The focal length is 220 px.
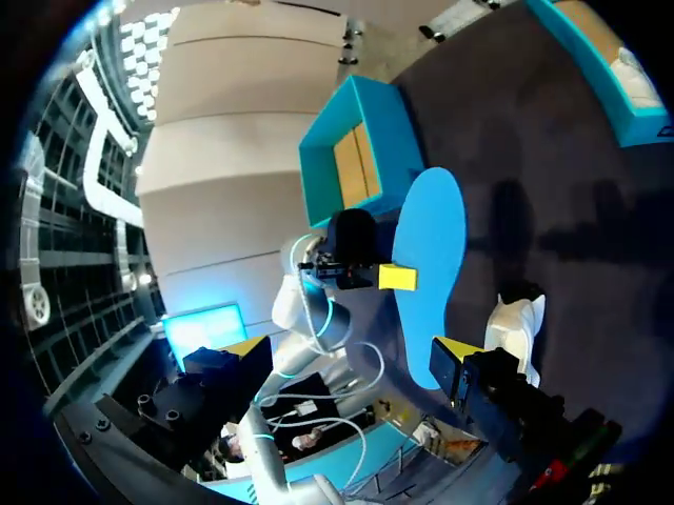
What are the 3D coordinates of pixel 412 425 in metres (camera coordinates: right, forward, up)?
(0.665, 1.863, -1.832)

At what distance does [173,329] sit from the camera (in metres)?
1.141

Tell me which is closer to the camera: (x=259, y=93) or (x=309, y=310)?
(x=309, y=310)

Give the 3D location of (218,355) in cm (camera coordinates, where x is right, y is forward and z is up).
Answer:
(-5.6, 7.5, -4.1)

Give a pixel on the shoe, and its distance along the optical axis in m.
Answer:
(515,329), 0.230 m

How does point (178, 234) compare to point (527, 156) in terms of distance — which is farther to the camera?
point (178, 234)

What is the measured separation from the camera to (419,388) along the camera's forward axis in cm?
57.8

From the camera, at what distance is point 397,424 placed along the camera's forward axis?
209.6 cm

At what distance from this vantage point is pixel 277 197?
1.614 m

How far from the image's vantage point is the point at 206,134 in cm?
129.4

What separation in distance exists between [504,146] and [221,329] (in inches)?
69.82

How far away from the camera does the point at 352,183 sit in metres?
0.681

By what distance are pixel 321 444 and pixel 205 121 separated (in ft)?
11.646

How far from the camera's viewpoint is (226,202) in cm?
140.5

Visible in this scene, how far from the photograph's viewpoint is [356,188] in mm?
667

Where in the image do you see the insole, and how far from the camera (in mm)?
(432, 263), 204 mm

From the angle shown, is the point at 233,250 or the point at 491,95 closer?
the point at 491,95

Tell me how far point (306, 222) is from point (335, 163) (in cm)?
120.1

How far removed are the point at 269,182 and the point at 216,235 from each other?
58.0 centimetres
